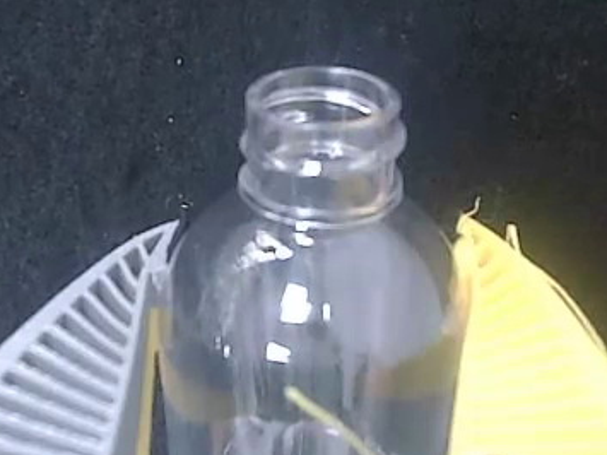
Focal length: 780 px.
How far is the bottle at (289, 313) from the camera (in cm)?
10.9
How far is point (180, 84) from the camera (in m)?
0.174
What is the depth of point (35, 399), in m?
0.090
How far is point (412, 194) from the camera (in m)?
0.177
